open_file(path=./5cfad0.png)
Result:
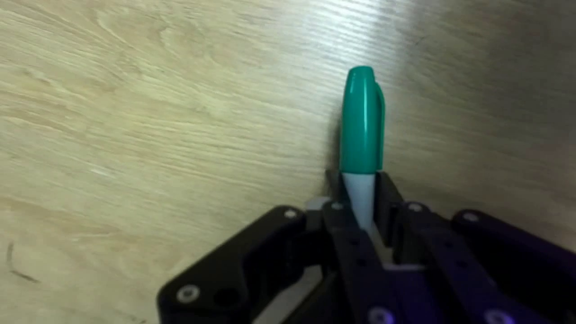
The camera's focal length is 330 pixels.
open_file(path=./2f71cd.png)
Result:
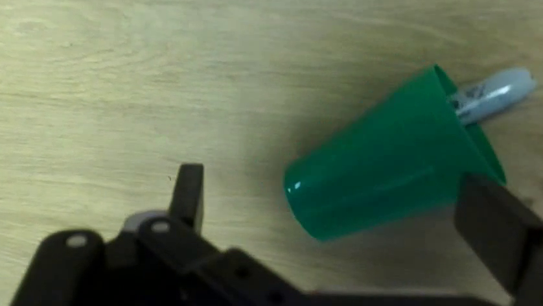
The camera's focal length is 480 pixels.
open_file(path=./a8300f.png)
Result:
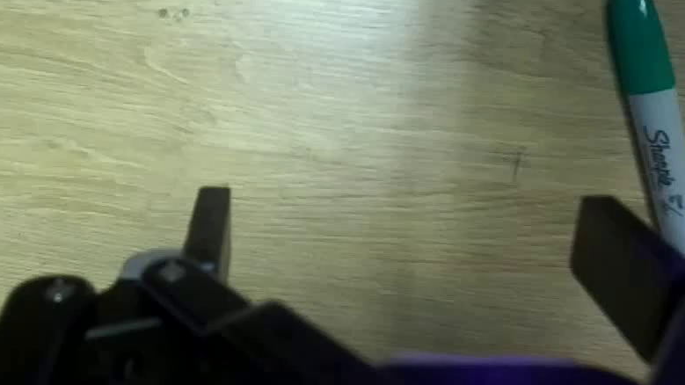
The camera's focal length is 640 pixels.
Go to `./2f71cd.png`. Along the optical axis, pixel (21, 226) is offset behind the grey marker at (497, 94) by 0.108 m.
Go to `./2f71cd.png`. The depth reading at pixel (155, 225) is 0.114 m.
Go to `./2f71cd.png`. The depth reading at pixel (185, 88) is 0.312 m.
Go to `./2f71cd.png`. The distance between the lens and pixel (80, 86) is 0.318 m.
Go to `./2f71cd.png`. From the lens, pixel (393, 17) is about 0.280 m away.
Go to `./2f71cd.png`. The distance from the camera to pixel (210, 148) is 0.330 m.
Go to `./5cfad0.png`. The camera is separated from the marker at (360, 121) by 0.154 m.
